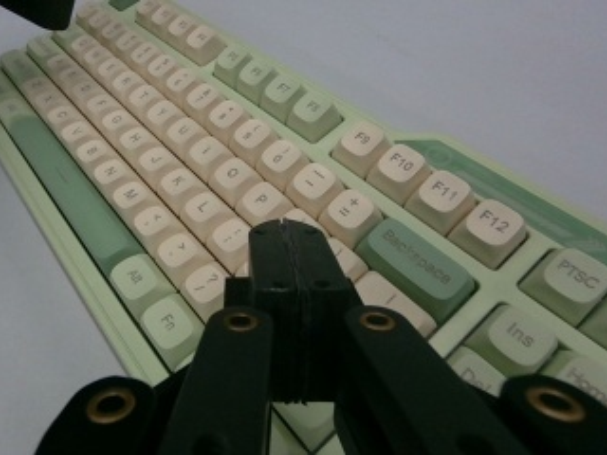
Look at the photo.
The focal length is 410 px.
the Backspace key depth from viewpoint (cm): 13
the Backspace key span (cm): 4
